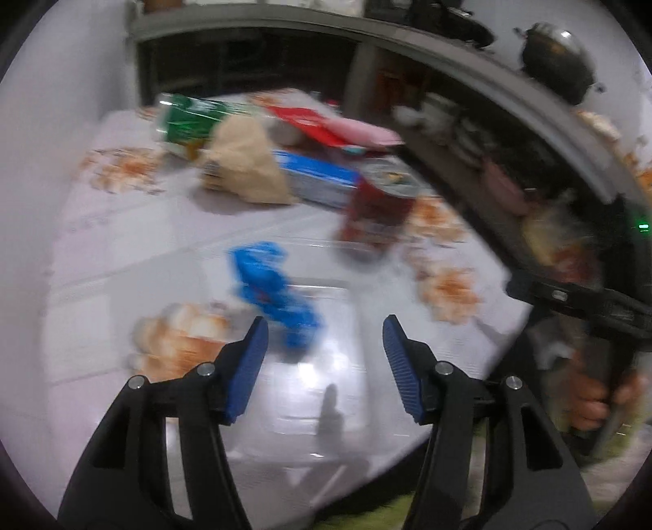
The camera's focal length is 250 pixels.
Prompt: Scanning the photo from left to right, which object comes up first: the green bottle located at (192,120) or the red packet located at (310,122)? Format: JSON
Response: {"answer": "the green bottle"}

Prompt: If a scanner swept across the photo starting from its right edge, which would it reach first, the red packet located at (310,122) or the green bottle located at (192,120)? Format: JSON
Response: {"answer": "the red packet"}

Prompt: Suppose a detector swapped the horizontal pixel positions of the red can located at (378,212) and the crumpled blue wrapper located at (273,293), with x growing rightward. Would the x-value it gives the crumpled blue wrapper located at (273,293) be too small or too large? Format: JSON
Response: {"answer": "too large"}

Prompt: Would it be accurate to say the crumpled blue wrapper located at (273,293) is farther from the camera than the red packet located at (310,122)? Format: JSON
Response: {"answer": "no"}

